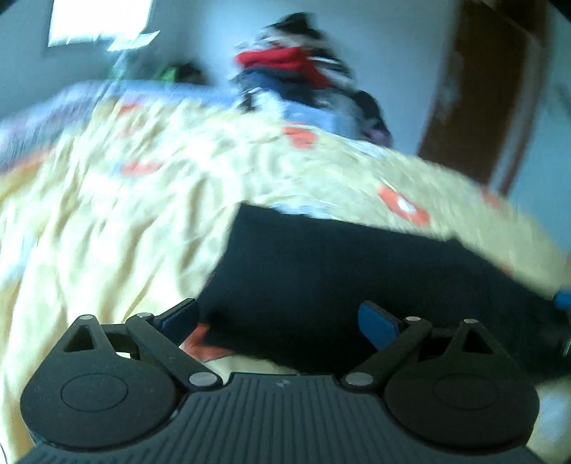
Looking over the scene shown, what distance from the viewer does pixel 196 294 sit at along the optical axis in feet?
0.636

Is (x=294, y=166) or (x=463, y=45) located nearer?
(x=294, y=166)

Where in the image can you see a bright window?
(96, 21)

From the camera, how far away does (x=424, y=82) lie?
184.6 centimetres

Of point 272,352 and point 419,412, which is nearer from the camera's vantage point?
point 419,412

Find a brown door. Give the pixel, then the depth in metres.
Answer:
(481, 100), 1.591 metres

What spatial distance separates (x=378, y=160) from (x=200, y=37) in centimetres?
264.6

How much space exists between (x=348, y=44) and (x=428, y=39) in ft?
2.464

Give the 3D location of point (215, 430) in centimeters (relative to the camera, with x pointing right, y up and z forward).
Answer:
(-1.4, -3.8, 4.2)

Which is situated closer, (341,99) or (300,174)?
(300,174)

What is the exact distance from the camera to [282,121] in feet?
2.156

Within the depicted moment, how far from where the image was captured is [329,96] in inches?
70.56

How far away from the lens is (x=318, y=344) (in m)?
0.163

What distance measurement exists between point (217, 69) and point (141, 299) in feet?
9.073

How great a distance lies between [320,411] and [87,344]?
0.083 metres

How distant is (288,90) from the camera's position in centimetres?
155.6

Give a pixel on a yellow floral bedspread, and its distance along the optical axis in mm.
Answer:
(118, 213), 247 mm

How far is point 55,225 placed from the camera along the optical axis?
209mm

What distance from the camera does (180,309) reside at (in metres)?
0.115

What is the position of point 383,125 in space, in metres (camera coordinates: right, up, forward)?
(0.826, 0.953, 1.975)
